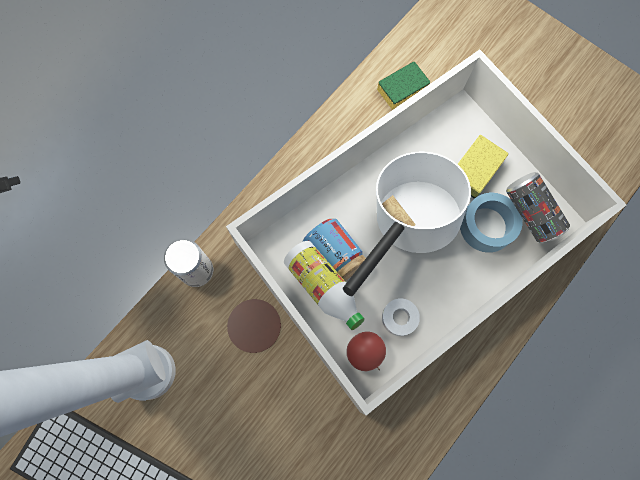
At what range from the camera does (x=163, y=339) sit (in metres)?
1.02

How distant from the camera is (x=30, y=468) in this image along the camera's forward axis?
37.29 inches

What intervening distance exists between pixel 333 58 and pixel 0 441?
5.434 ft

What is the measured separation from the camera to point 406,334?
1009mm

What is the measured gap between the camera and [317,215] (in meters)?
1.09

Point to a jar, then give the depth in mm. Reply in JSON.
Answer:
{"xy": [336, 247], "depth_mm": 985}

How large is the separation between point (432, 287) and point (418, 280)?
0.098 feet

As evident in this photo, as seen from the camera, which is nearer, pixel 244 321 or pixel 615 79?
pixel 244 321

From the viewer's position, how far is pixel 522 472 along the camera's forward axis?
1615mm

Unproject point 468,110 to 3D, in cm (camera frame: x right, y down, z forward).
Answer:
(31.6, -27.6, 115.3)

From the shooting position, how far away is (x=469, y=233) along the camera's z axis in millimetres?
1040

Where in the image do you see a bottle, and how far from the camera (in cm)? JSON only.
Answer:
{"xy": [322, 283], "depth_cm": 92.0}

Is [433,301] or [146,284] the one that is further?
[146,284]

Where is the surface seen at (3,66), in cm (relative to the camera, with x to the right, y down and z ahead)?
(-114.2, -62.6, 195.4)

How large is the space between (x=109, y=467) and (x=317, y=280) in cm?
49.4

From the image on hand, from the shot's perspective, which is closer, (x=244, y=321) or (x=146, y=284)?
(x=244, y=321)

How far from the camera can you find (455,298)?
3.435 ft

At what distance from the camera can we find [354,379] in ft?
3.30

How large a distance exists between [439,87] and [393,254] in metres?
0.34
